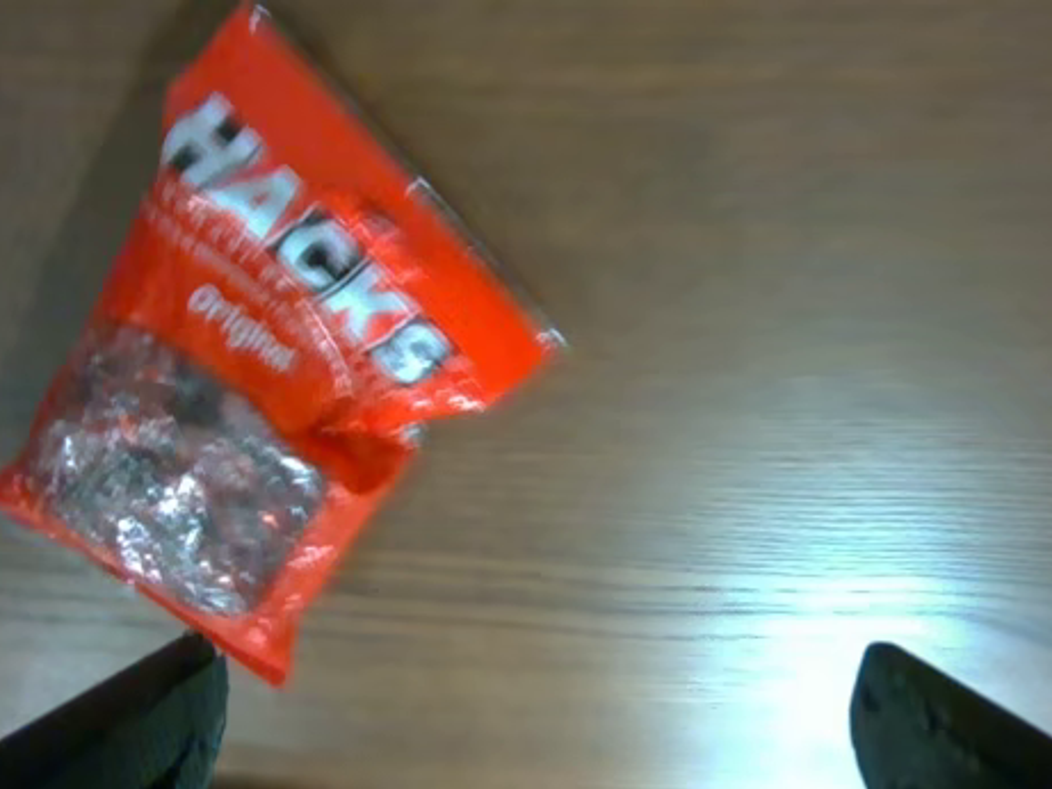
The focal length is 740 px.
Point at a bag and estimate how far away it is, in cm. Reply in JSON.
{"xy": [309, 322], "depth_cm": 19.7}
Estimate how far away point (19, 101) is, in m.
0.203
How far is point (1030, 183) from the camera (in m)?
0.204
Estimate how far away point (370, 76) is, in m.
0.199
